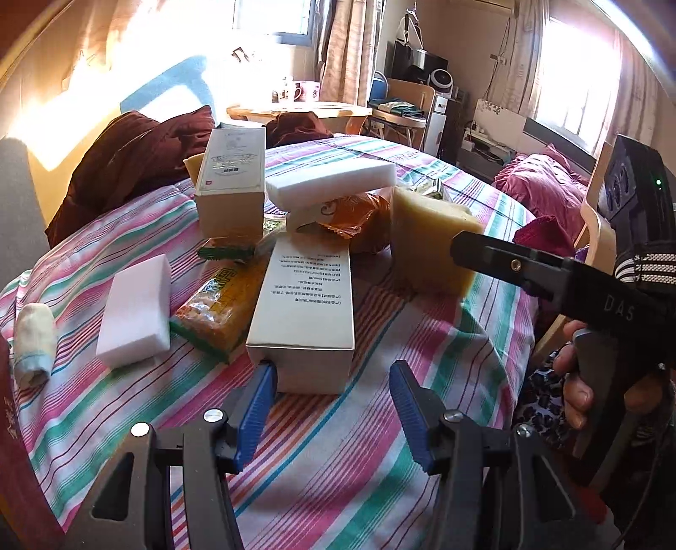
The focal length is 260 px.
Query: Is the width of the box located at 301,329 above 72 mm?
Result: No.
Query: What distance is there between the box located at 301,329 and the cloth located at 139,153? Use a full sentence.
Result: In the real scene, the box located at 301,329 and the cloth located at 139,153 are separated by 379 mm, point to point.
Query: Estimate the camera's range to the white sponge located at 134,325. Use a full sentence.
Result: The white sponge located at 134,325 sits 141 mm from the camera.
